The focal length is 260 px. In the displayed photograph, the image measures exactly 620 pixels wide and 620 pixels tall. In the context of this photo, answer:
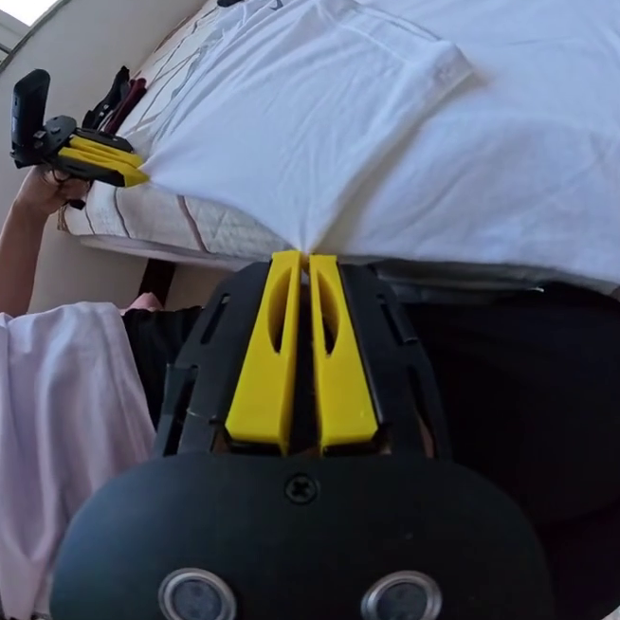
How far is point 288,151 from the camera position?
14.7cm

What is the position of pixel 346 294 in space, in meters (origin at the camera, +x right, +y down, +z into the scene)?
(0.014, -0.006, 0.098)

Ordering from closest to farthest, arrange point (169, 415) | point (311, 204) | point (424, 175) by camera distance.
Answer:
point (169, 415), point (424, 175), point (311, 204)

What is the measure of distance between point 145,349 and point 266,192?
0.154m

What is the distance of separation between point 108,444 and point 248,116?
0.817ft

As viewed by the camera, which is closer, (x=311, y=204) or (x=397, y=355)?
(x=397, y=355)

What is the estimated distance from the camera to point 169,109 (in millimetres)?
227

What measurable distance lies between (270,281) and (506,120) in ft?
0.441

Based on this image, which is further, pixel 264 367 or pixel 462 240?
pixel 462 240

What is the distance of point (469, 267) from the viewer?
137 mm

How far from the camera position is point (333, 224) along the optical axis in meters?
0.138

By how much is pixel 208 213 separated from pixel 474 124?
214 millimetres

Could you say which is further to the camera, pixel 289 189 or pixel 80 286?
pixel 80 286

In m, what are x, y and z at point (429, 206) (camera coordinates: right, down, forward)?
(0.059, -0.050, 0.115)

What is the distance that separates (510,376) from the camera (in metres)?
0.101

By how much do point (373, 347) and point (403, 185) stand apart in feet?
0.278

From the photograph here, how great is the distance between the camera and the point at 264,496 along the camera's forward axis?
46 mm

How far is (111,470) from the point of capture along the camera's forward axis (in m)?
0.125

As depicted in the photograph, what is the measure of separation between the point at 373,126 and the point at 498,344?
126mm

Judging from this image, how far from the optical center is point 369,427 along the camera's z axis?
0.063 metres

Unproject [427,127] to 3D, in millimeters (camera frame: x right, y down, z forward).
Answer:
(58, -88, 104)

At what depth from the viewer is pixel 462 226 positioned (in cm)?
11.2

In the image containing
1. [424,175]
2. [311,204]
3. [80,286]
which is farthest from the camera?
[80,286]
